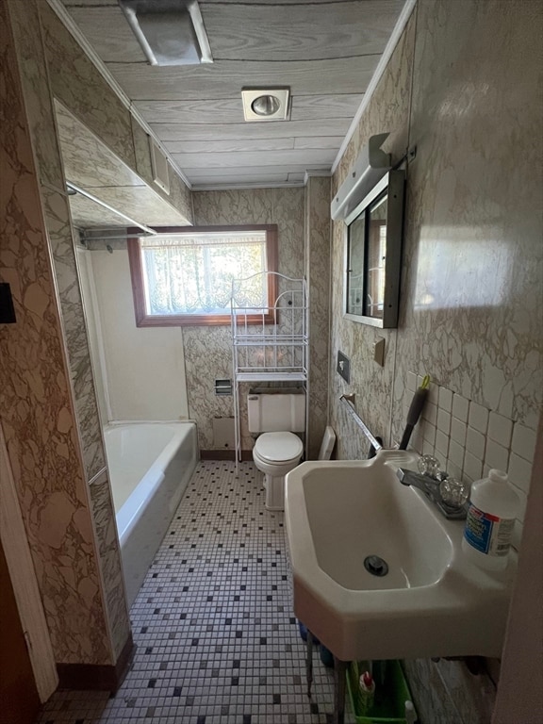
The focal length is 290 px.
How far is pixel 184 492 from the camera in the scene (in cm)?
235

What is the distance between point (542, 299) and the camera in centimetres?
49

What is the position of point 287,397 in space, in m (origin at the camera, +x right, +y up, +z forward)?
(0.14, -0.31, 2.50)

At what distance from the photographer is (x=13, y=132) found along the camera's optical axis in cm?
78

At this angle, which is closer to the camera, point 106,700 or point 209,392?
point 106,700

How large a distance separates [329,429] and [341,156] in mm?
1919

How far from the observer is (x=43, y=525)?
3.34 feet

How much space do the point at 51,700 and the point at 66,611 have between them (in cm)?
39

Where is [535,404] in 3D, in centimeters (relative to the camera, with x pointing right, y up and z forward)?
(47, -8, 51)

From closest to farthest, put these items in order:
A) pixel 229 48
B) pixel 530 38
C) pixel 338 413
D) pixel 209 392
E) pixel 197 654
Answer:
pixel 530 38, pixel 229 48, pixel 197 654, pixel 338 413, pixel 209 392

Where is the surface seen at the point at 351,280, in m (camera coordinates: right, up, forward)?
(0.45, 0.46, 1.63)

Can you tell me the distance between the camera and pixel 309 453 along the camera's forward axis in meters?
2.56

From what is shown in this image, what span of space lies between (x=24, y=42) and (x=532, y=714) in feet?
5.49

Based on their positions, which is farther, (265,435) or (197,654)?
(265,435)

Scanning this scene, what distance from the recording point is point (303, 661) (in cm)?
125

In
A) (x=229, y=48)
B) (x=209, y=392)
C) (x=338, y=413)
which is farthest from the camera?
(x=209, y=392)

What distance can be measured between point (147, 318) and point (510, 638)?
2.77 metres

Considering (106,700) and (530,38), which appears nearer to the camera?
(530,38)

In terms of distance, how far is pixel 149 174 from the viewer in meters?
1.53

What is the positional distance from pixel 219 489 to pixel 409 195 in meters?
2.34

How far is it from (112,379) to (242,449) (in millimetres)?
1404

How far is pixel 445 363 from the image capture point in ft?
2.59

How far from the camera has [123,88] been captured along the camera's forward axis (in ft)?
3.97
